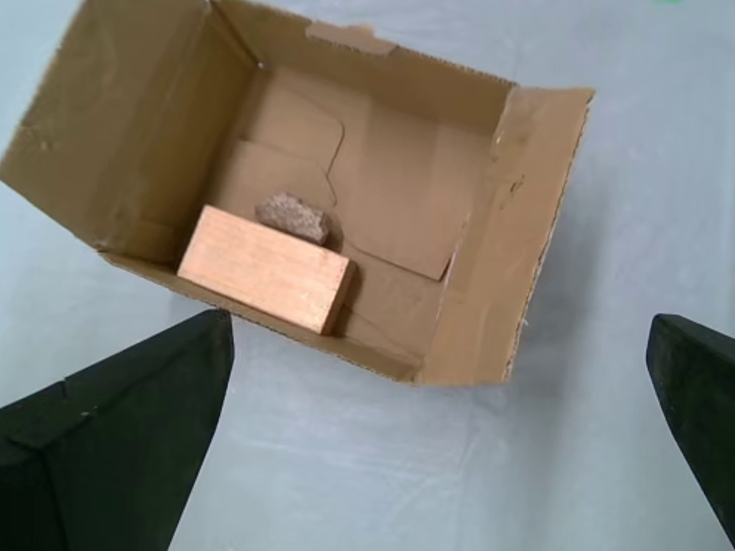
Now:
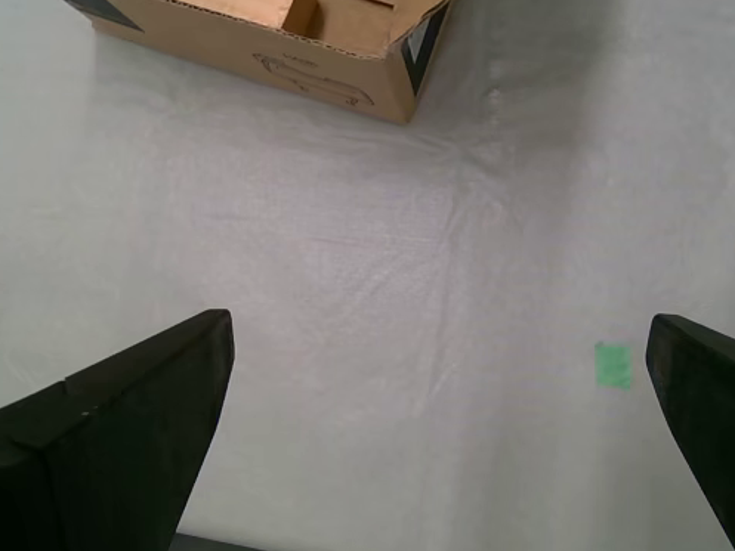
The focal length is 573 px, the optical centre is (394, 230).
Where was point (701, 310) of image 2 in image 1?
[667, 539]
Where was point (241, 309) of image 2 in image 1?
[295, 522]
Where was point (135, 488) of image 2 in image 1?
on the gripper
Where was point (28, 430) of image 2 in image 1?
on the gripper
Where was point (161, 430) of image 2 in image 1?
on the gripper
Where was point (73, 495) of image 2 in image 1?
on the gripper
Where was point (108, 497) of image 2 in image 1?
on the gripper
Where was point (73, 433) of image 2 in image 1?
on the gripper
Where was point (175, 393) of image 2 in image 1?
on the gripper
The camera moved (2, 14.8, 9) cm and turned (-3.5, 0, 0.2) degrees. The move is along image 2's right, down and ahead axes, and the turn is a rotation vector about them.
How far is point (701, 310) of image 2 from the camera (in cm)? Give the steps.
In image 1: (667, 539)
Lens distortion: small
With the camera's turn undone = (667, 539) rotated by (3.5, 0, -0.2) degrees = (660, 494)
Disparity in y = 494 − 310 = 184 px
Pixels from centre = 494 − 230 = 264 px
Depth = (focal length × move down − pixels from centre × move ahead) / disparity = (573 × 14.8 − 264 × 9) / 184 = (8480.4 − 2376) / 184 = 6104.4 / 184 = 33.2 cm
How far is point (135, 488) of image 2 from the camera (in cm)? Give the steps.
In image 1: it moves with the camera, so can't triangulate
Estimated depth ≈ 7.3 cm
